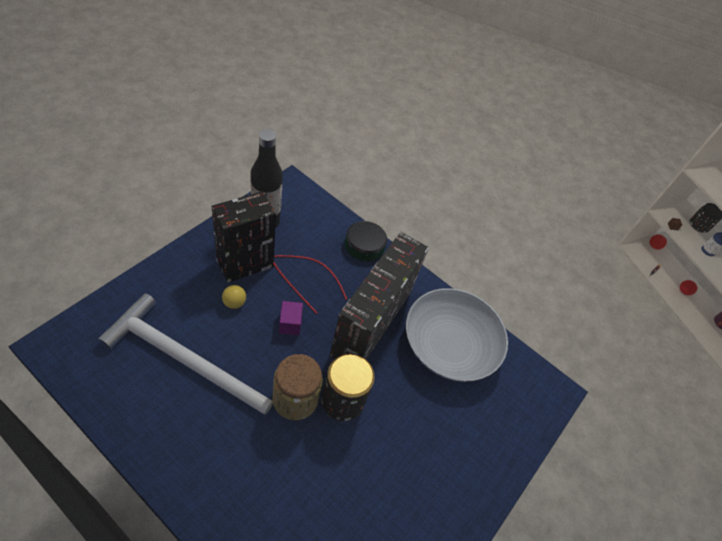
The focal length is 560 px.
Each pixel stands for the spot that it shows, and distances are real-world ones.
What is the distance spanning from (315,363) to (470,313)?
1.171 ft

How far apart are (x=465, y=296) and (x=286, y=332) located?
0.350 m

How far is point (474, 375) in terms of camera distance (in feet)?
3.280

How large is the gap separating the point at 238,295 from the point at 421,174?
5.817ft

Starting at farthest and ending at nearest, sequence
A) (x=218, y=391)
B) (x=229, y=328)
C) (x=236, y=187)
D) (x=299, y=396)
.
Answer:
(x=236, y=187) > (x=229, y=328) > (x=218, y=391) > (x=299, y=396)

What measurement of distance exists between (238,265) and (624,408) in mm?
1671

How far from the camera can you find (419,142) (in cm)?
275.3

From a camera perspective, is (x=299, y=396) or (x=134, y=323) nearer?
(x=299, y=396)

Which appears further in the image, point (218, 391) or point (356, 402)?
point (218, 391)

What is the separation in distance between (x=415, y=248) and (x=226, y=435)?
0.445 meters

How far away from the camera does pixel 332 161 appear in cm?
258.2

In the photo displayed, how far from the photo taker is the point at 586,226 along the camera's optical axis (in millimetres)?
2591

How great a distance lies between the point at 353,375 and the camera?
2.846 ft

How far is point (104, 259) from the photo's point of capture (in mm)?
2093

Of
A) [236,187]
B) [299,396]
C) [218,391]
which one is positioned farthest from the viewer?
[236,187]

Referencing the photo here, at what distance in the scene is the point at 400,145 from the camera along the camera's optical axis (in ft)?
8.922

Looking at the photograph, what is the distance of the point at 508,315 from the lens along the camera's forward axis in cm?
223.0

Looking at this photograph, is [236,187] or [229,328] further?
[236,187]

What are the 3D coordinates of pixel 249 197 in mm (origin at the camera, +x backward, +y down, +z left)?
(-978, -130, 196)

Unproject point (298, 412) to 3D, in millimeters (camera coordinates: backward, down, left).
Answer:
(-892, 228, 101)

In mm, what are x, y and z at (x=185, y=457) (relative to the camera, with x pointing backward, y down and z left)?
(-864, 291, 273)

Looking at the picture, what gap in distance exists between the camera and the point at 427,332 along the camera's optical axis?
1.058 meters

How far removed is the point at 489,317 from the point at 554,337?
1261 millimetres
